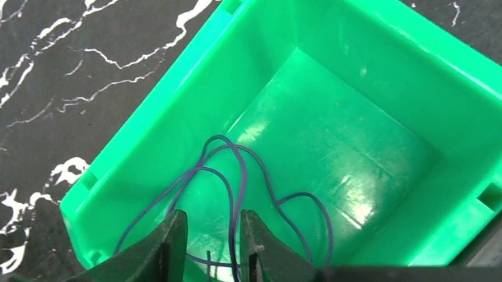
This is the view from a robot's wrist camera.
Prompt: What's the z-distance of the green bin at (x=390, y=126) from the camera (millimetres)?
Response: 189 mm

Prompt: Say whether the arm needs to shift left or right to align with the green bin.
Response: Right

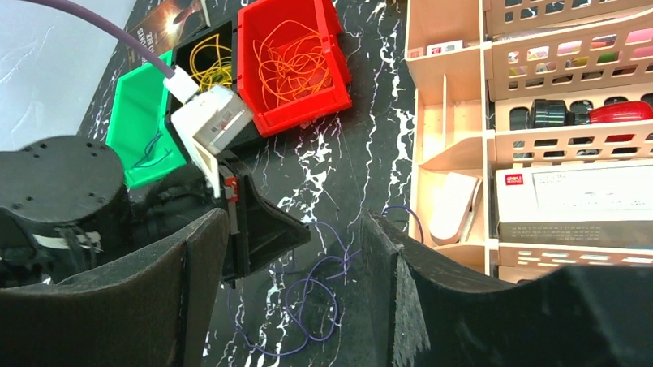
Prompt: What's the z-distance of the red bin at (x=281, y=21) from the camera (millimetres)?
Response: 485 mm

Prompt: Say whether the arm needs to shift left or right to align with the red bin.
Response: Left

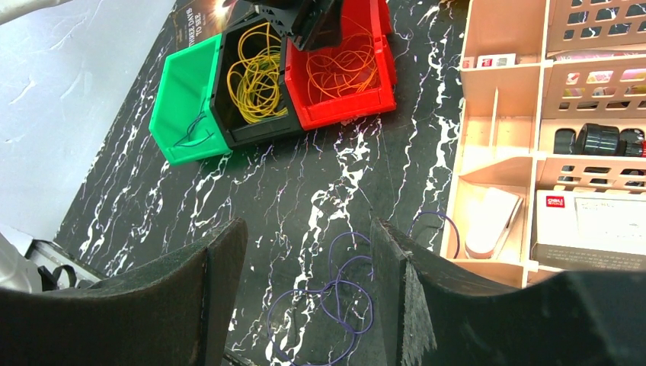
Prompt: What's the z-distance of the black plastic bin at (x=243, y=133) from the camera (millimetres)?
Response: 455 mm

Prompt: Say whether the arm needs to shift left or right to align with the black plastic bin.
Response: Left

